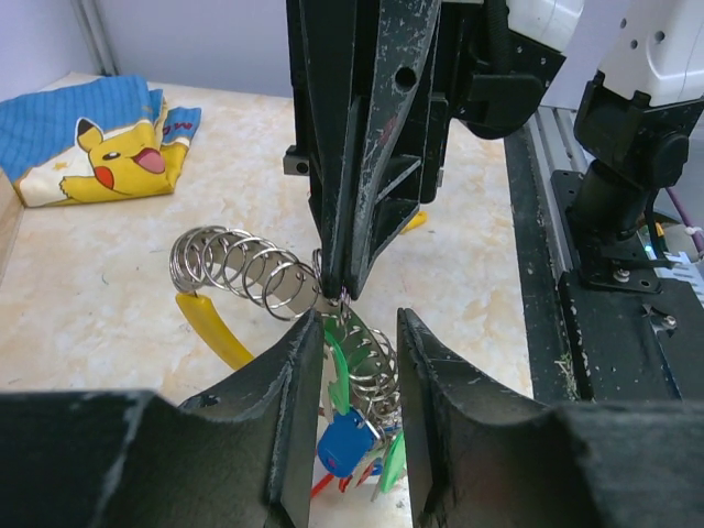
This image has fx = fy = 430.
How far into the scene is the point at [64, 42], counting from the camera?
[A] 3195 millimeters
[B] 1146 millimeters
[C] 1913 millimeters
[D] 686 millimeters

[D]

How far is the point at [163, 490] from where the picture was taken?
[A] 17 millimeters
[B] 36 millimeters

[B]

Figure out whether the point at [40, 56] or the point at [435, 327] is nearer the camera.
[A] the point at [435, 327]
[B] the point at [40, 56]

[A]

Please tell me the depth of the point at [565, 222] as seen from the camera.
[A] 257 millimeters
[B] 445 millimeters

[B]

